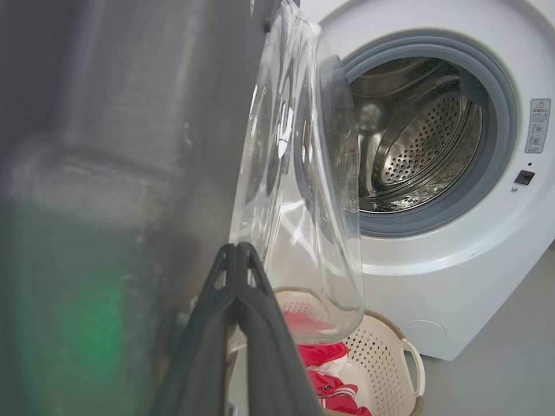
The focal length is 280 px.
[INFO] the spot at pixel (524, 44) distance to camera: 0.38 meters
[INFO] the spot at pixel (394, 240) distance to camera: 0.56 meters
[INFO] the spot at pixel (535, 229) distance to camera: 0.49 meters
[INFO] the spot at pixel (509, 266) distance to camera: 0.53 meters
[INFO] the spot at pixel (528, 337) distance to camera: 0.80 meters
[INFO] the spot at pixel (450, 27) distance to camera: 0.38 meters
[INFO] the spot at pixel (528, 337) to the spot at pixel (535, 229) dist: 0.50 meters
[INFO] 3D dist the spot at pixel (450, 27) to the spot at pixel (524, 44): 0.10 meters
